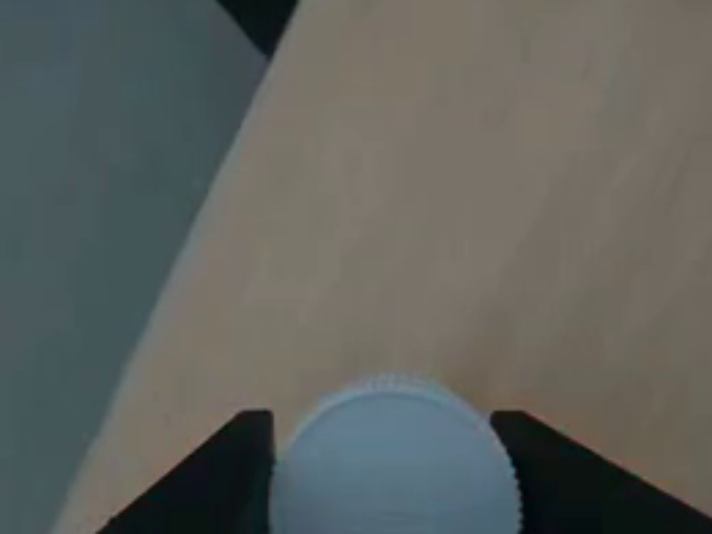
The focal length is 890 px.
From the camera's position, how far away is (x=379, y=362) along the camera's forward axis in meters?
0.152

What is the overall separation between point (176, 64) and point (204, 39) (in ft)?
0.178

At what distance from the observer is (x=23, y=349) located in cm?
130.2

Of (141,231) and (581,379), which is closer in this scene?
(581,379)

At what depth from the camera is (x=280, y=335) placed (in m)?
0.156

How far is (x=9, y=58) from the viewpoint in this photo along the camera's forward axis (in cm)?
137.0

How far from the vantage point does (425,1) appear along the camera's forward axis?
0.158 m

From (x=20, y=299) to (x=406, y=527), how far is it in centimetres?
133.0

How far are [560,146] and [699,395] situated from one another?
0.046 meters

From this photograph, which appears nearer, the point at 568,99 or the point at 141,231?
the point at 568,99

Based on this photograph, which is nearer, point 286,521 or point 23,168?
point 286,521

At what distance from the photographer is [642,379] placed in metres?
0.144

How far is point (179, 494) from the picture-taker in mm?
80

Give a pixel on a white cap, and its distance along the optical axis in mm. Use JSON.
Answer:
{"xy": [398, 505], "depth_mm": 88}

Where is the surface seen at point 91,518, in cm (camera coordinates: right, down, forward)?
(-4.9, 4.6, 15.8)

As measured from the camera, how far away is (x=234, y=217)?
0.525ft

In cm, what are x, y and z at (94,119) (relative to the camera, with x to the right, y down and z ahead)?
(-39.7, -22.3, 132.9)
